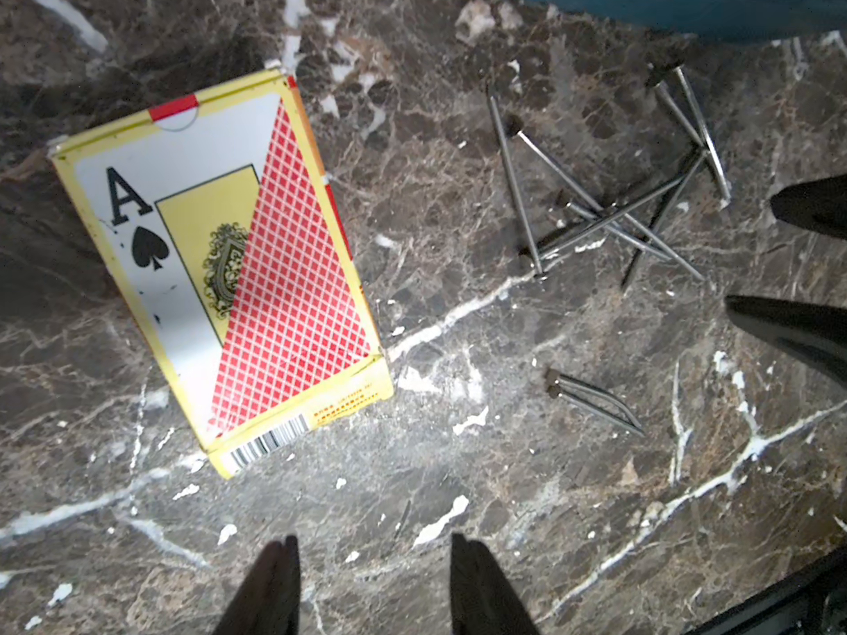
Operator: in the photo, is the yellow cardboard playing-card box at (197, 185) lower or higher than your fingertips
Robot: higher
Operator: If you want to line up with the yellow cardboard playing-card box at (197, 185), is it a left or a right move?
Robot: left
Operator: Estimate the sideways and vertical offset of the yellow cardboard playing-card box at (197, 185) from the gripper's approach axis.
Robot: 50 millimetres to the left, then 55 millimetres up
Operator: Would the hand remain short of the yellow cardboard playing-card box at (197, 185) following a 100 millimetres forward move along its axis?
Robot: no
